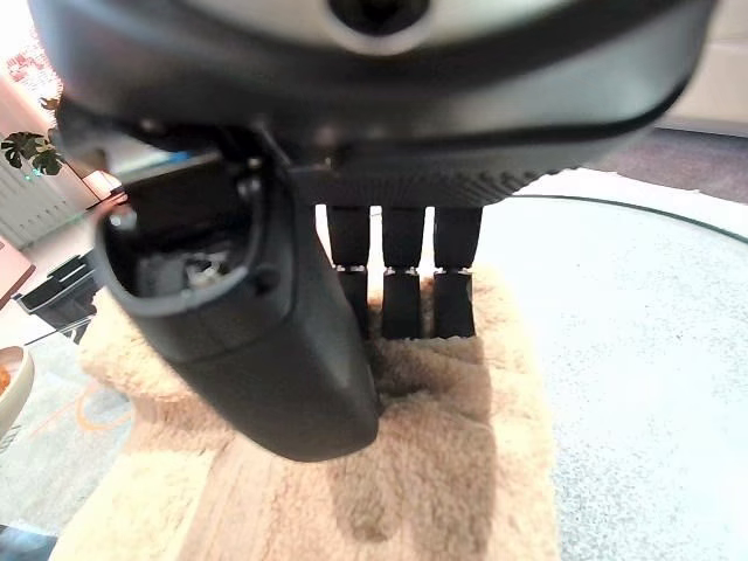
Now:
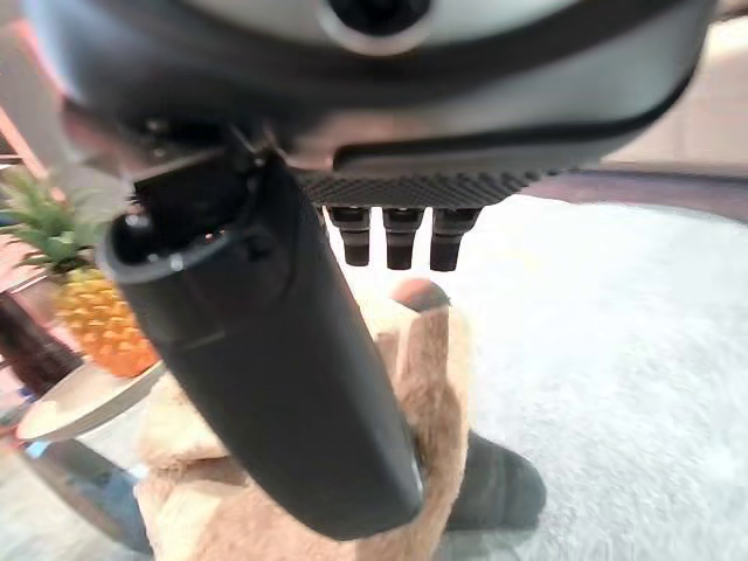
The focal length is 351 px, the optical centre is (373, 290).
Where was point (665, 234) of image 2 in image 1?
[601, 190]
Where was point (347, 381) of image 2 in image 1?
moved
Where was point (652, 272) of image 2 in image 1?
[589, 235]
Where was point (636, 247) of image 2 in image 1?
[573, 205]
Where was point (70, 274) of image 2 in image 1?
out of view
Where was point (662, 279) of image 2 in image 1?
[599, 243]
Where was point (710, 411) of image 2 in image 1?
[649, 396]
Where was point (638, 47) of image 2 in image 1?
on the gripper
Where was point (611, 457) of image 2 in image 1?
[555, 452]
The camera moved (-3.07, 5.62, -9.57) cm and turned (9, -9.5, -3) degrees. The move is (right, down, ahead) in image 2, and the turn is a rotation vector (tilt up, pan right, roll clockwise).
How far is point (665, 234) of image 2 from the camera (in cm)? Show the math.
In image 1: (601, 190)
Lens distortion: small
Without the rotation = (601, 190) rotated by (-9, 9.5, 3) degrees = (689, 253)
Disparity in x = 689 - 665 = 24 px
Pixels from centre = 689 - 373 = 316 px
Depth = (focal length * move right - pixels from centre * move ahead) / disparity = (351 * (-3.07) - 316 * (-9.57)) / 24 = (-1077.57 - (-3024.12)) / 24 = 1946.55 / 24 = 81.1 cm
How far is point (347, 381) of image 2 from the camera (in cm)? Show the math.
In image 1: it moved, so can't triangulate
Depth by eye ~ 7.4 cm
